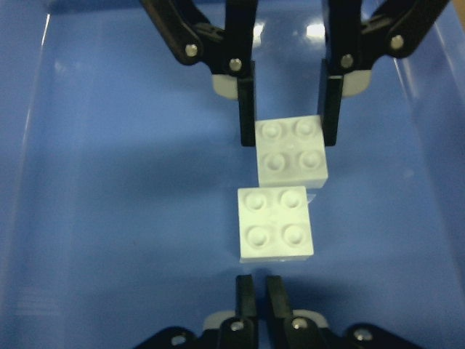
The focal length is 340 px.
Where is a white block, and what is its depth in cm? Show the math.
Pixel: (275, 232)
Edges: (273, 187), (277, 259)
Span in the image = √((277 − 273)² + (259 − 187)²) = 72 px
Actual span ≈ 3.1 cm
Distance from the camera = focal length × actual span ÷ span in the image = 340 × 3.1 ÷ 72 = 14.6 cm
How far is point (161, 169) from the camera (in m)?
0.180
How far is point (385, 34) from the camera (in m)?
0.127
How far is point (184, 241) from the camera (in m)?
0.166
